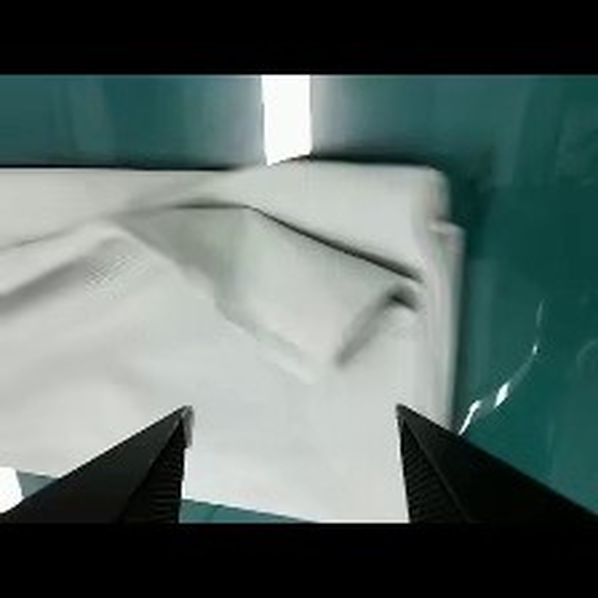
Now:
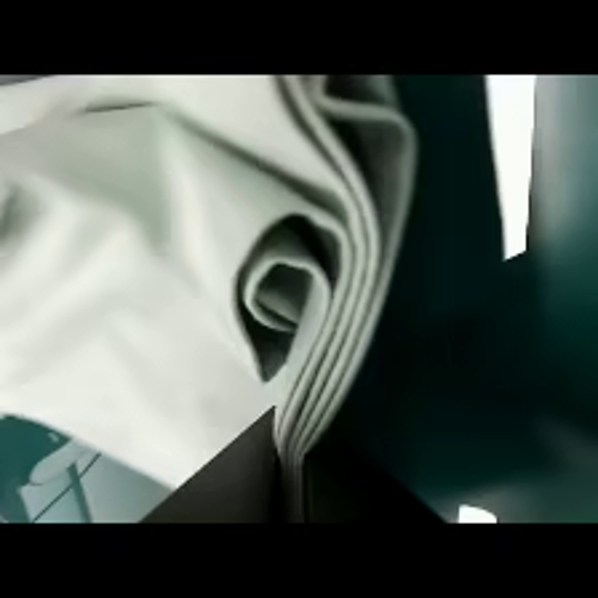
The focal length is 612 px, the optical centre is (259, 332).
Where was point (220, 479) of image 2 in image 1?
on the gripper
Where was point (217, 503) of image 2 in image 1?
on the gripper
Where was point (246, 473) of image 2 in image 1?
on the gripper
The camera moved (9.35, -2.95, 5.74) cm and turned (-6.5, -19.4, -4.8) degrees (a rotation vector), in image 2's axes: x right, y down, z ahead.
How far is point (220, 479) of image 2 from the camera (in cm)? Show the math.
Match in image 1: it moves with the camera, so can't triangulate
Depth ≈ 12.1 cm
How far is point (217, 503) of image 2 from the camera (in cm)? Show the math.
Match in image 1: it moves with the camera, so can't triangulate
Depth ≈ 11.1 cm
